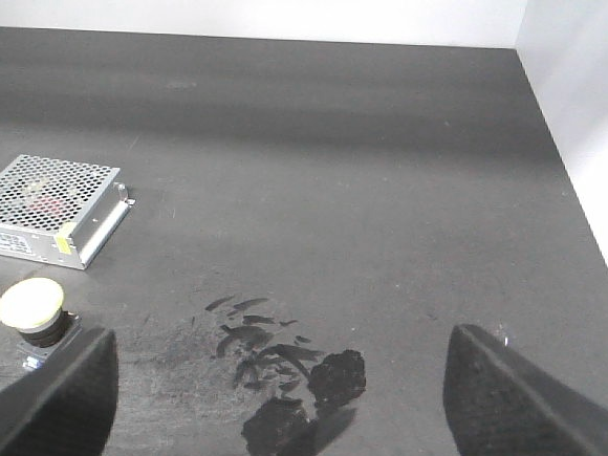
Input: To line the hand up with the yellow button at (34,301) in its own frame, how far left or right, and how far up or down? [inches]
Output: 6.1 inches to the left, 3.4 inches down
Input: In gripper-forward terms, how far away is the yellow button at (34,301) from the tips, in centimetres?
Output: roughly 19.3 centimetres
